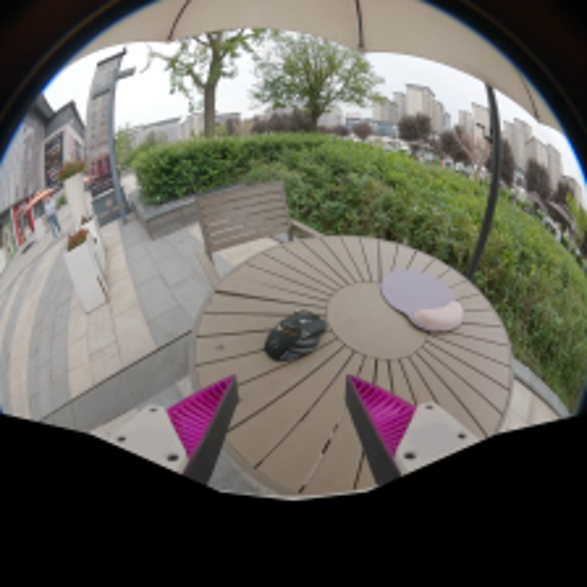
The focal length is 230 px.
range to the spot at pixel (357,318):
48.8 cm
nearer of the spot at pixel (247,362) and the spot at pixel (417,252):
the spot at pixel (247,362)
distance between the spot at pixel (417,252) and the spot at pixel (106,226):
533.3 cm
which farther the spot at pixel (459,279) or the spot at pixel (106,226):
the spot at pixel (106,226)
